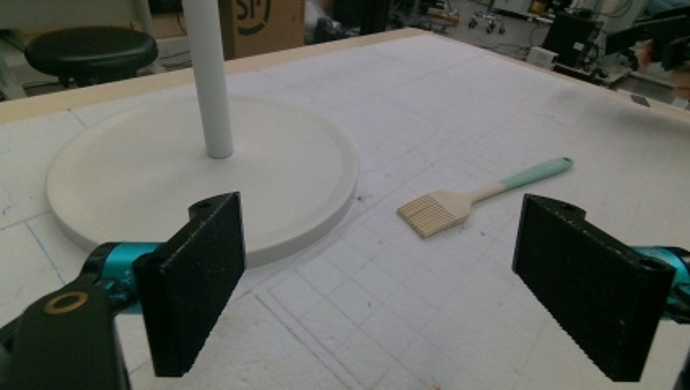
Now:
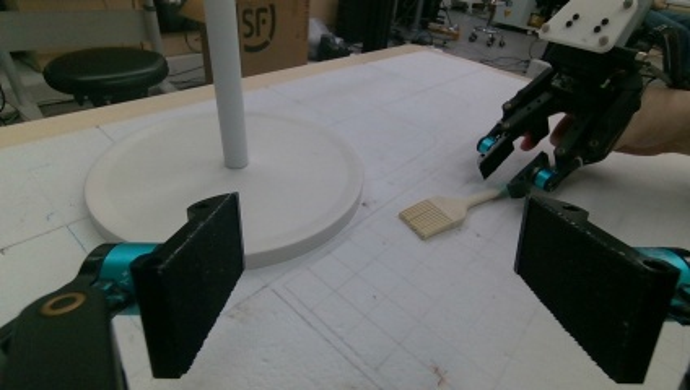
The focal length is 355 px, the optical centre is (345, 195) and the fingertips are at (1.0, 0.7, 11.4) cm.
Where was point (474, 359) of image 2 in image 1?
[480, 377]
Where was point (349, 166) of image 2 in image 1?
[343, 156]
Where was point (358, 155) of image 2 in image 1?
[354, 144]
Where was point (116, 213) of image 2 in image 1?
[81, 208]
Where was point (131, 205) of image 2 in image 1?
[98, 199]
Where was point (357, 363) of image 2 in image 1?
[349, 382]
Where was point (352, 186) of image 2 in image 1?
[346, 178]
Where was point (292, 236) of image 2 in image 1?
[279, 235]
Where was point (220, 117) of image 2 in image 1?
[200, 102]
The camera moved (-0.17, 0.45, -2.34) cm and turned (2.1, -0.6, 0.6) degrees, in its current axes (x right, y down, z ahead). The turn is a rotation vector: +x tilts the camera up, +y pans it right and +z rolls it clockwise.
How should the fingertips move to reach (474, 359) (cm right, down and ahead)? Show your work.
In image 1: (480, 377)
Lens distortion: small
Corrected for the turn = (480, 377) rotated by (-2.1, 0.6, -0.6) degrees = (489, 393)
Disparity in y = 393 - 359 = 34 px
Pixels from centre = 393 - 195 = 198 px
Depth = (focal length · move down - pixels from centre · move ahead) / disparity = (355 · 0.45 - 198 · (-2.34)) / 34 = (159.75 - (-463.32)) / 34 = 623.07 / 34 = 18.3 cm
Right of the camera ≈ 6.7 cm
Down from the camera ≈ 8.6 cm
Offset = (right, down, depth) - fingertips = (6.7, 8.6, 18.3) - (1.0, 0.7, 11.4) = (5.7, 7.9, 6.9) cm
Would the fingertips close on that exact spot? no
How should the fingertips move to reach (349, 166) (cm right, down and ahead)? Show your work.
In image 1: (343, 156)
Lens distortion: small
Corrected for the turn = (343, 156) rotated by (-2.1, 0.6, -0.6) degrees = (346, 169)
Disparity in x = 346 - 349 = -3 px, too small to triangulate
Estimated depth ≈ 30.3 cm
Right of the camera = (x - centre x) · depth / focal length = (349 - 345) · 30.3 / 355 = 0.3 cm
Down from the camera = (y - centre y) · depth / focal length = (166 - 195) · 30.3 / 355 = -2.5 cm
Offset = (right, down, depth) - fingertips = (0.3, -2.5, 30.3) - (1.0, 0.7, 11.4) = (-0.7, -3.2, 18.9) cm
Would the fingertips close on that exact spot? no
